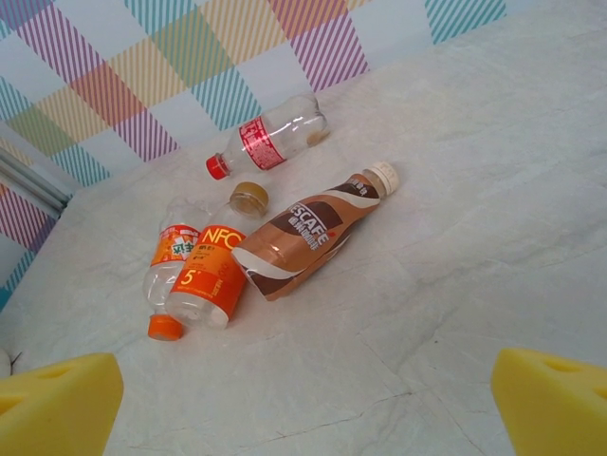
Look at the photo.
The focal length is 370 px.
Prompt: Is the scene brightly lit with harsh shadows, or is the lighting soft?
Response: Soft, with only faint shadows

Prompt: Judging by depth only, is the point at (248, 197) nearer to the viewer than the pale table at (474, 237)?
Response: No

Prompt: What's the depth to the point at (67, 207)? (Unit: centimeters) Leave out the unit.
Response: 72.3

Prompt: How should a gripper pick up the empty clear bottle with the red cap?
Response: Grip it gently around the middle, since thin plastic can crumple when squeezed.

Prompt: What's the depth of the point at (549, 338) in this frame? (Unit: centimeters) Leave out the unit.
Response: 22.8

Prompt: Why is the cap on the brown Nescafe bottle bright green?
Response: It isn't green; the cap on that bottle is white or cream.

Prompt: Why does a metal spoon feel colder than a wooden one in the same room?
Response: Metal conducts heat away from your hand faster than wood does.

